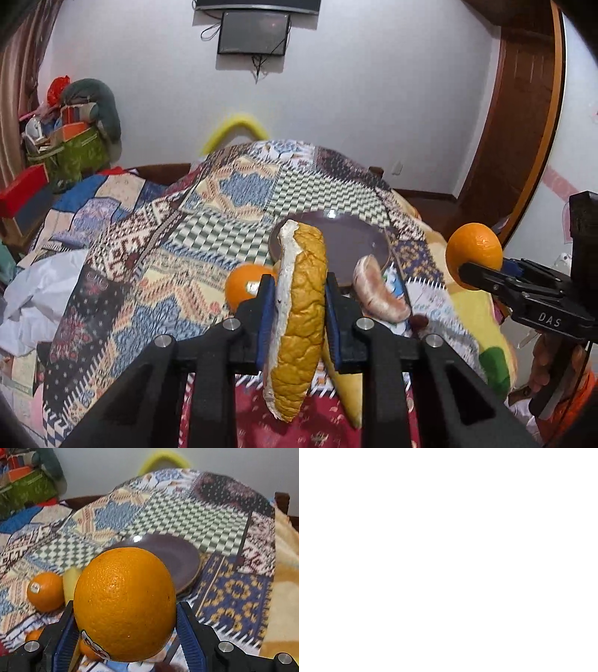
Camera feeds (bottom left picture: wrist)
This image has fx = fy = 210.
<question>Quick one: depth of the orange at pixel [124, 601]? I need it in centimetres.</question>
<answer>9.1 centimetres</answer>
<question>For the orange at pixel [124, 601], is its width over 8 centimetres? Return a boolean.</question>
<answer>false</answer>
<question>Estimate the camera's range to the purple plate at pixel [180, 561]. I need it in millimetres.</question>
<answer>335 millimetres</answer>
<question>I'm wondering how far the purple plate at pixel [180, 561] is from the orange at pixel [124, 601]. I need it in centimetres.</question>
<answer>25.9 centimetres</answer>
